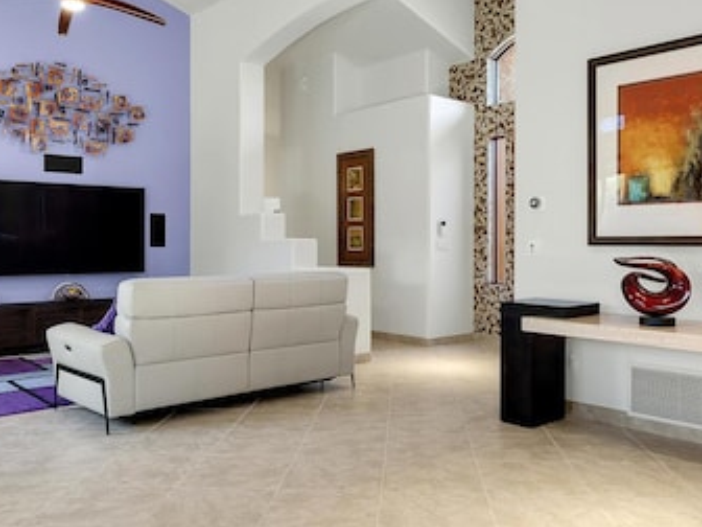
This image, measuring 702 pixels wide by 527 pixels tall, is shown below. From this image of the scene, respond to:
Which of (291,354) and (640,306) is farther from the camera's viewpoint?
(291,354)

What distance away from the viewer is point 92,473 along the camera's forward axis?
361 cm

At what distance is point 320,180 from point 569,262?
5.38 meters

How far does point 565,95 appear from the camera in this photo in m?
4.66

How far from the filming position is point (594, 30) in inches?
176

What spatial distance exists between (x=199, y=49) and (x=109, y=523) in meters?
6.93

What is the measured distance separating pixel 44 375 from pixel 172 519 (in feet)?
12.2

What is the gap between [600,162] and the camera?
14.5ft

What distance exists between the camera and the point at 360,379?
594 centimetres

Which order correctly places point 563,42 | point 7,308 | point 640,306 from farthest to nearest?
point 7,308 > point 563,42 > point 640,306

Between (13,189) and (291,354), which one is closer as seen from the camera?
(291,354)

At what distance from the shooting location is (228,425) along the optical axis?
14.7ft

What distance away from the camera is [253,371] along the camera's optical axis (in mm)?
4913

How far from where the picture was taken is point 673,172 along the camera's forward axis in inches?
161

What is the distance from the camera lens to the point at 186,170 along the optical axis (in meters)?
8.80

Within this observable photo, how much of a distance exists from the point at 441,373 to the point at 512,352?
1857 millimetres

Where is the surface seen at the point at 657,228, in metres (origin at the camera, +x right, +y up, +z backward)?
(1.83, 0.21, -4.15)

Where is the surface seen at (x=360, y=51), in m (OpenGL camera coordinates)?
(0.13, 2.77, -9.10)

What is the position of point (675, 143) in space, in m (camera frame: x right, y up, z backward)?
(1.91, 0.71, -4.08)

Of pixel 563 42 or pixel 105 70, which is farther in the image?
pixel 105 70

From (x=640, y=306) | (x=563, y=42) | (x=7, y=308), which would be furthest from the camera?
(x=7, y=308)

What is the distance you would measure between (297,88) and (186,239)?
2805 millimetres

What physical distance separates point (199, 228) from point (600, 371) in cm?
553
